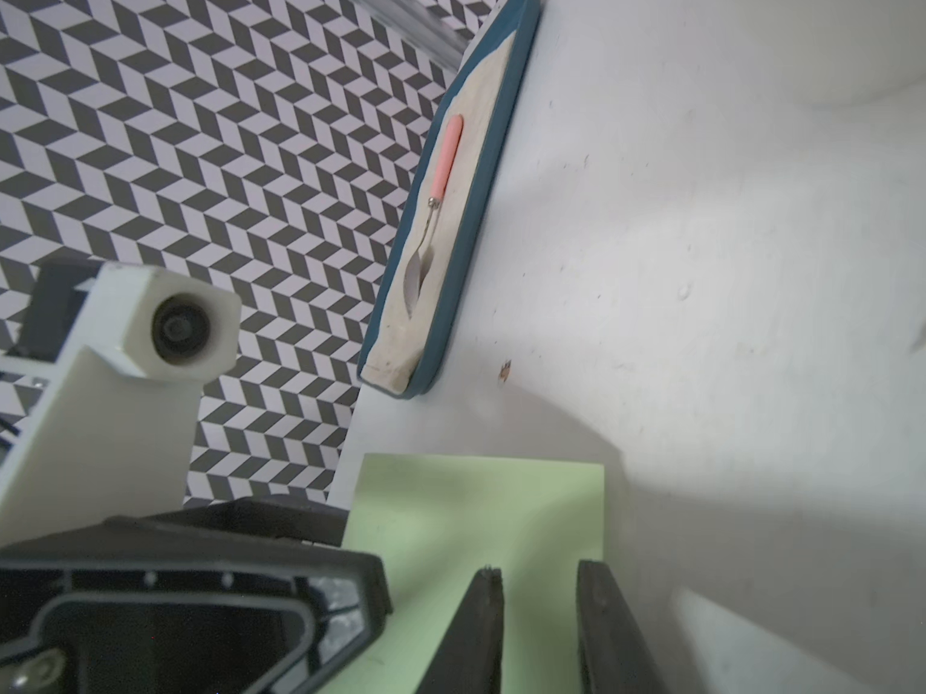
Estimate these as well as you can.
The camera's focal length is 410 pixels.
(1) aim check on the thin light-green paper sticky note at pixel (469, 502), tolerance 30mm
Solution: yes
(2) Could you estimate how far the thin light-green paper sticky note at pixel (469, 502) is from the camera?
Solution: 119mm
